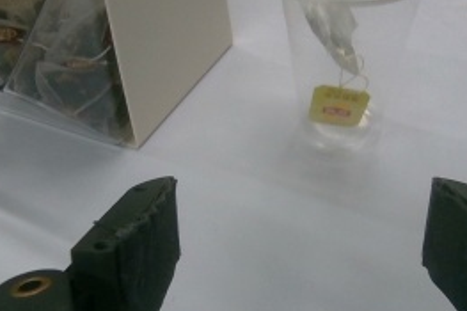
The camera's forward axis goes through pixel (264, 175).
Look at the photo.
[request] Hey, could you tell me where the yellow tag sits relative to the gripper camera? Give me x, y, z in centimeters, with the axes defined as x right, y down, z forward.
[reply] (3.8, -3.6, 19.6)
